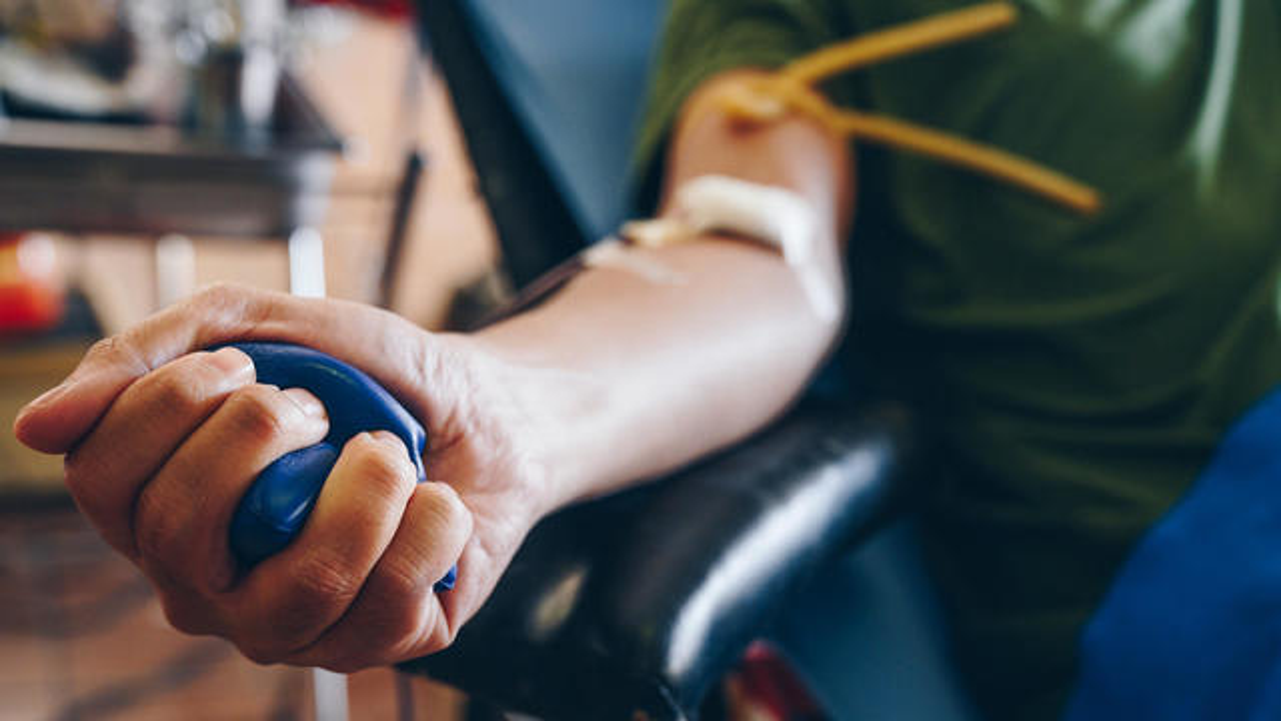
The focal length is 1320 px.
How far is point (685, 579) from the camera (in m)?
0.405
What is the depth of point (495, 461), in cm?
40.3
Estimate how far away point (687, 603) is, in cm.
39.8
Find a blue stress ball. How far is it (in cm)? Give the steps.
Location: (317, 461)
Opposite edges: (253, 563), (351, 367)
Size in the image = sqrt((351 - 253)^2 + (563 - 367)^2) = 219 px
Real size: about 5.5 cm
Depth = focal length * real size / size in the image = 1320 * 5.5 / 219 = 33.2 cm
